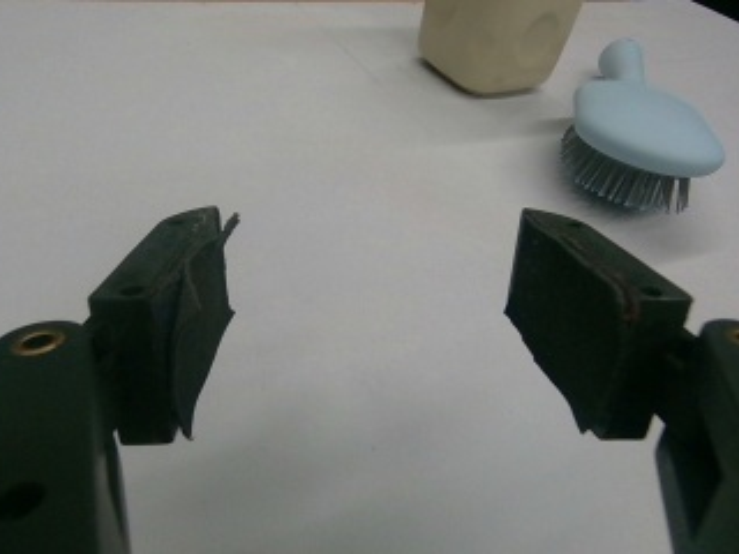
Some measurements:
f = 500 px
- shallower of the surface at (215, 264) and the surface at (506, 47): surface at (215, 264)
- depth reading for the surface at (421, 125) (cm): 30.5
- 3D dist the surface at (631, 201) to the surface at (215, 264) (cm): 23.3
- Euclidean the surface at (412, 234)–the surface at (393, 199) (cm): 2.6
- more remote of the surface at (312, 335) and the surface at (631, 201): surface at (631, 201)
